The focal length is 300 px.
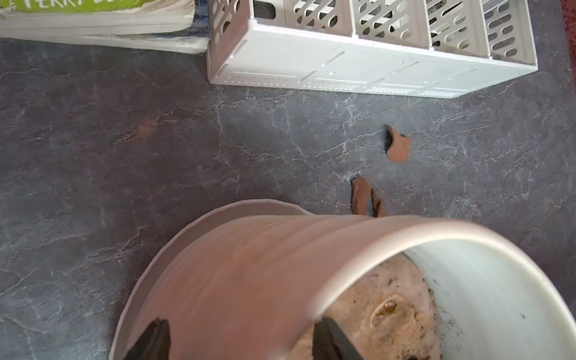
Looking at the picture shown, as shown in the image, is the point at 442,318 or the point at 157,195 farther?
the point at 157,195

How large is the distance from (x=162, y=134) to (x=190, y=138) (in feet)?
0.076

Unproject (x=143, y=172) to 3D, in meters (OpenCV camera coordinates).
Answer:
(-0.112, -0.006, 0.220)

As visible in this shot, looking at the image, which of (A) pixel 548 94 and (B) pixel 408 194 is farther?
(A) pixel 548 94

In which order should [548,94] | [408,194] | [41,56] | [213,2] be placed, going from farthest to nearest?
[548,94], [408,194], [213,2], [41,56]

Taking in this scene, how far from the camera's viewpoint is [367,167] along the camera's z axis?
34.0 centimetres

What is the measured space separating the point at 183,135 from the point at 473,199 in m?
0.373

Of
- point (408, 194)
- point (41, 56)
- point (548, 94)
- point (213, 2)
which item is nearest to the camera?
point (41, 56)

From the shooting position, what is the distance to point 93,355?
19.6 cm

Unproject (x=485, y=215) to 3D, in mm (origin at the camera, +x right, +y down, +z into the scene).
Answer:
(248, 41, 438)

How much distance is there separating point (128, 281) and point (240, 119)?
152 millimetres

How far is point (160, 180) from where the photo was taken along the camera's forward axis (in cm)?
22.7

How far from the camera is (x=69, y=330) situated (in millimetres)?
190

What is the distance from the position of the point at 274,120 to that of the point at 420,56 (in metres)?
0.130

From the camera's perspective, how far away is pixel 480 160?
444mm

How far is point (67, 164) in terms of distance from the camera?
19.4 centimetres

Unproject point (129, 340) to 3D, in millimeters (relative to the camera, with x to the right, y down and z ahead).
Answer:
(-108, 101, 197)

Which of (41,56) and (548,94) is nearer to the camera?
(41,56)

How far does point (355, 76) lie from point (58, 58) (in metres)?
0.247

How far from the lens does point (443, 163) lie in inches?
15.92

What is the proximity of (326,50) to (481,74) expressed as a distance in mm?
199

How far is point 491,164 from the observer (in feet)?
1.498

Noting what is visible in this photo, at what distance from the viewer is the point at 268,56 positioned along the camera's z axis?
22.0 cm
